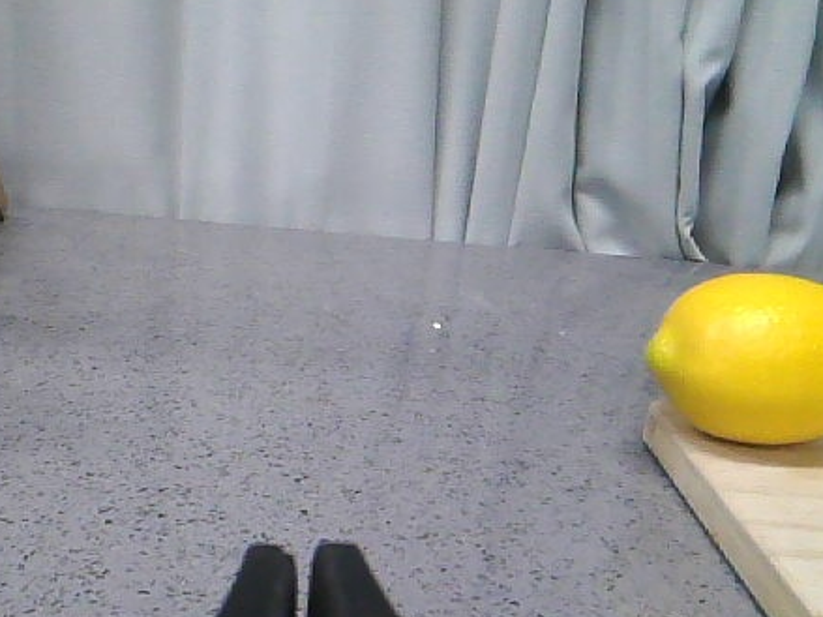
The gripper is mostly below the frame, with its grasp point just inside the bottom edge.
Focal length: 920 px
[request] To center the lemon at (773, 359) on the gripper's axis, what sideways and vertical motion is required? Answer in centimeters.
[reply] right: 16.8cm; down: 4.7cm
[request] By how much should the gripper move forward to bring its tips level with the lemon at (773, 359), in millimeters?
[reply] about 205mm
